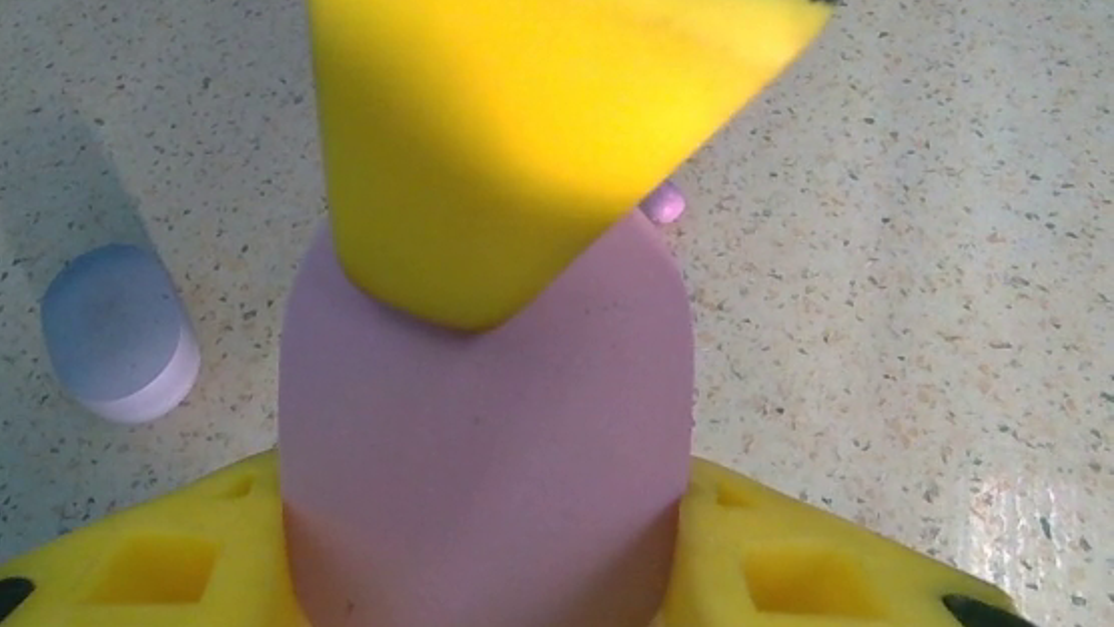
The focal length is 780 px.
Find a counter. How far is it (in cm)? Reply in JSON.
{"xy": [914, 243], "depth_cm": 26.3}
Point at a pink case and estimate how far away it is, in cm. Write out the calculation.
Location: (483, 483)
Edge pixels: (281, 457), (688, 457)
Size in pixels = 688 - 281 = 407 px
True size ≈ 3.9 cm
Depth = focal length · true size / size in pixels = 780 · 3.9 / 407 = 7.5 cm
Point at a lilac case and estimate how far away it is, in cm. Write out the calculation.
Location: (123, 333)
Edge pixels: (50, 361), (186, 311)
Size in pixels = √((186 - 50)² + (361 - 311)²) = 145 px
True size ≈ 4.2 cm
Depth = focal length · true size / size in pixels = 780 · 4.2 / 145 = 22.6 cm
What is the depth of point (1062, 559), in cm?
20.4
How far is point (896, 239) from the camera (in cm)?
26.4
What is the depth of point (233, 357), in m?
0.258
